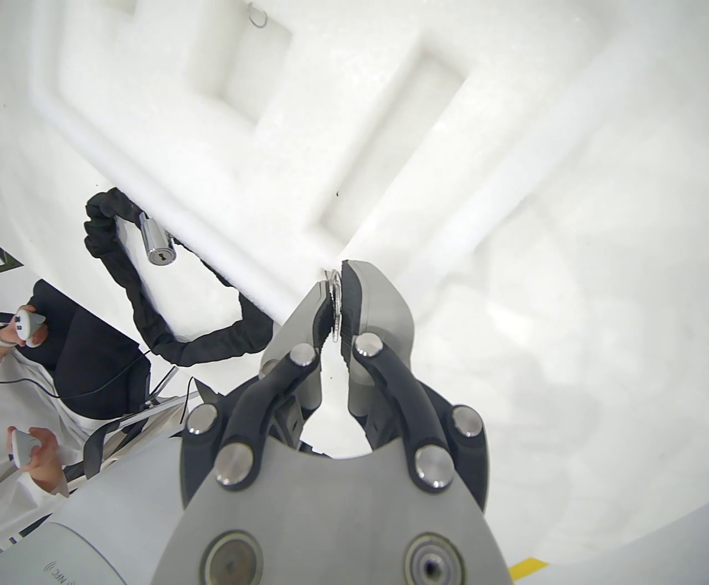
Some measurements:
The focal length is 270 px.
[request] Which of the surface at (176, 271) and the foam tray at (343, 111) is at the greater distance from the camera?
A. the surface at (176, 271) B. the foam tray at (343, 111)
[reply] A
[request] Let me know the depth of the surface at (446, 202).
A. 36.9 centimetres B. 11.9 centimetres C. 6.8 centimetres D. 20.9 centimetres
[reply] B
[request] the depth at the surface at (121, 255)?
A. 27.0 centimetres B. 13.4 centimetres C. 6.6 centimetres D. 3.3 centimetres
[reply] A
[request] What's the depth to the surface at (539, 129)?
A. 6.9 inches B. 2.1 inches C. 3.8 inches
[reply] C
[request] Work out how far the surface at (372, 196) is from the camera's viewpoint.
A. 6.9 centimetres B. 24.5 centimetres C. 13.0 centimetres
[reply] C
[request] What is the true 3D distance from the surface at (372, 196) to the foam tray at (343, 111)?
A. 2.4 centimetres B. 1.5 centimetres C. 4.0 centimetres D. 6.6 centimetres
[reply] C
